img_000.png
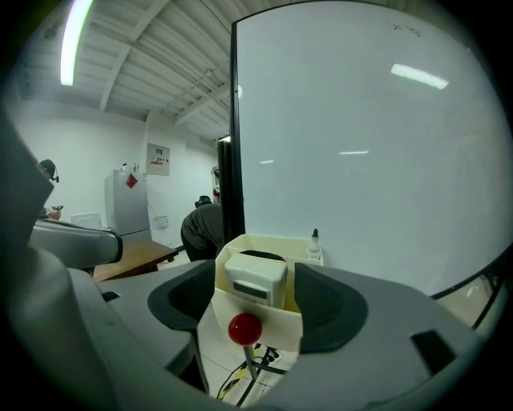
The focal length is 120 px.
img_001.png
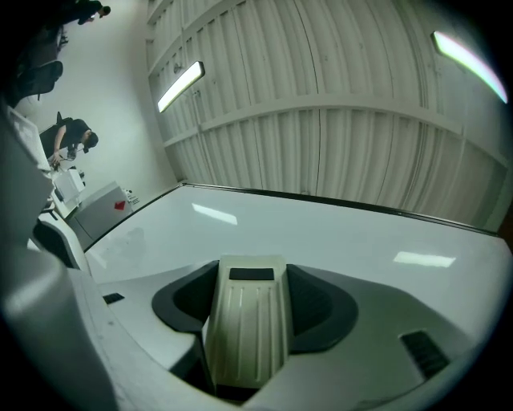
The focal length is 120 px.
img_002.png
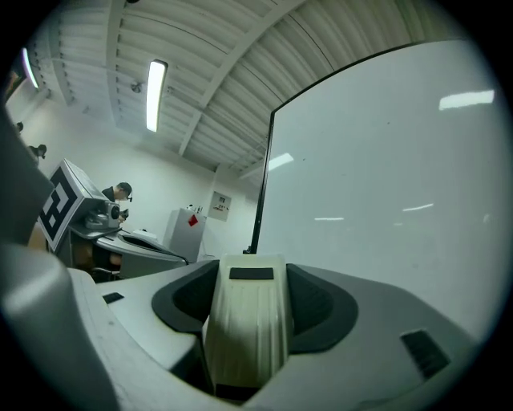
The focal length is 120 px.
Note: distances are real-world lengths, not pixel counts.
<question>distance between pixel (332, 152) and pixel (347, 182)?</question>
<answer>6.9cm</answer>
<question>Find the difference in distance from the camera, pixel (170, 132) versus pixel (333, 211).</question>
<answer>173.4cm</answer>
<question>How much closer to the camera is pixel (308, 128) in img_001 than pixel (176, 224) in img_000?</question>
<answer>111.4cm</answer>
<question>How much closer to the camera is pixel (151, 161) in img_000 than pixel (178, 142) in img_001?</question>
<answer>40.1cm</answer>
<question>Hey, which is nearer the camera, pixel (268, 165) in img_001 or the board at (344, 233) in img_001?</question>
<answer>the board at (344, 233) in img_001</answer>
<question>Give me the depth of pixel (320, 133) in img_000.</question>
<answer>13.5cm</answer>
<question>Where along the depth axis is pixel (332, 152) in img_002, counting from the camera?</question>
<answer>18.7cm</answer>
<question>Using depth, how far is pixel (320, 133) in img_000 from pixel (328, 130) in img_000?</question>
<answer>1.1cm</answer>
